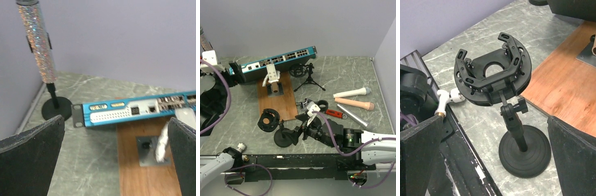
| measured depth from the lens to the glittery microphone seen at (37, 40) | 36.1 cm |
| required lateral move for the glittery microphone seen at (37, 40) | Left |
